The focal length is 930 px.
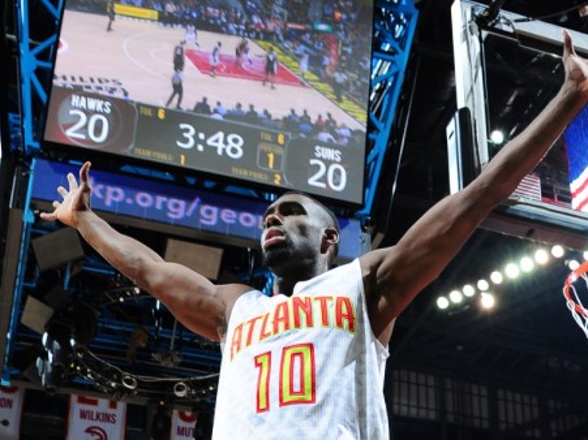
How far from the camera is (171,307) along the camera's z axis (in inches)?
119

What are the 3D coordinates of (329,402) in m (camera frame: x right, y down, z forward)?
(0.09, 0.47, 2.41)

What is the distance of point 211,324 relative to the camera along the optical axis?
2.94 meters

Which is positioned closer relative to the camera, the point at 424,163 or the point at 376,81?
the point at 376,81

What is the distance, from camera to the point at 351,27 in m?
8.49

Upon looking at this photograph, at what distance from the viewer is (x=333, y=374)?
8.06ft

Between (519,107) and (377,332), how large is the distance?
8871mm

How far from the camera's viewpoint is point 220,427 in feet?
8.23

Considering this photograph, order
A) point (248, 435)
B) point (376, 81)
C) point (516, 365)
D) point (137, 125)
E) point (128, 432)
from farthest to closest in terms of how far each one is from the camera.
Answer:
point (516, 365), point (128, 432), point (376, 81), point (137, 125), point (248, 435)

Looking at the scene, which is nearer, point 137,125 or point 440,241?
point 440,241

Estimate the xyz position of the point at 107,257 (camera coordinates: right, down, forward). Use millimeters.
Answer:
(-640, 128, 3204)

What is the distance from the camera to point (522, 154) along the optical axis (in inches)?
101

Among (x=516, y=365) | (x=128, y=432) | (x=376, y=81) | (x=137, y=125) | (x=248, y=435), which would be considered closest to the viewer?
(x=248, y=435)

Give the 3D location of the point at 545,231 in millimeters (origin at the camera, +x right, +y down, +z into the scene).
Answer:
(1567, 69, 5773)

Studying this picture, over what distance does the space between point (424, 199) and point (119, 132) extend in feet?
21.4

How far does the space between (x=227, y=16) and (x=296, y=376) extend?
20.0 feet

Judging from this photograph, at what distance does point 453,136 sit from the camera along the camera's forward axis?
19.3 ft

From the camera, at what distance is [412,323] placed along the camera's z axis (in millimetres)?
15405

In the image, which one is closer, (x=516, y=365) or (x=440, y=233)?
(x=440, y=233)

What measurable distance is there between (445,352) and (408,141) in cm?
595

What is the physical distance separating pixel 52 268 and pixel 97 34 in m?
1.95

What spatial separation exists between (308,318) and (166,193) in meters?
5.01

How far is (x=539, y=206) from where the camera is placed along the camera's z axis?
5.66 m
